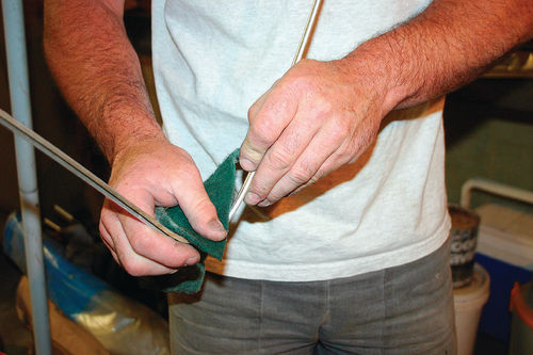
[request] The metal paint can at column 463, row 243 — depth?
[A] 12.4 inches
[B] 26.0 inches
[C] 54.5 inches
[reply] C
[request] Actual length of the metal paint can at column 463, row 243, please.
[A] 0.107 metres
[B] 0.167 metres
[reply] B
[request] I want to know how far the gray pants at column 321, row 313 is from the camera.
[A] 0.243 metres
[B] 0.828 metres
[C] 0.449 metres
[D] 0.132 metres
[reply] B
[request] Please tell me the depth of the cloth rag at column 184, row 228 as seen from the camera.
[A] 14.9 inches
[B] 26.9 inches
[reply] B
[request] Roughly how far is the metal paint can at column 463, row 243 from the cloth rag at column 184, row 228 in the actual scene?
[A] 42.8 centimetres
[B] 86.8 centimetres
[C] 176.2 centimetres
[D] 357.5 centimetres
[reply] B
